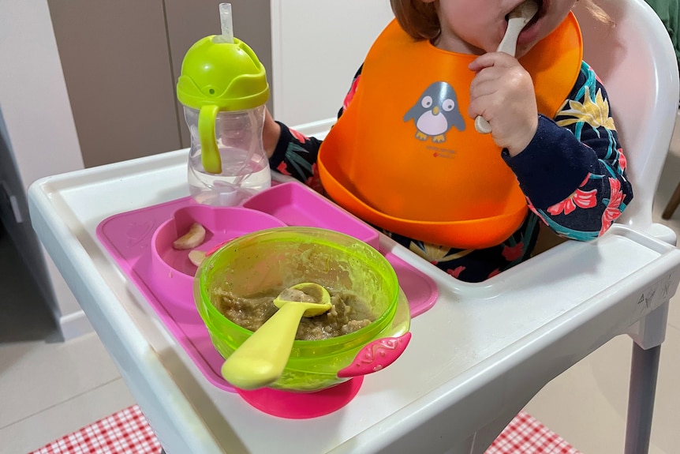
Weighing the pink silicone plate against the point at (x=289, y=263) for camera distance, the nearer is the point at (x=289, y=263).
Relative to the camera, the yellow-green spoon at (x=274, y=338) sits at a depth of 539 millimeters.
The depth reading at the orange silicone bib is 819 millimeters.
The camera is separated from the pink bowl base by 591 millimeters.
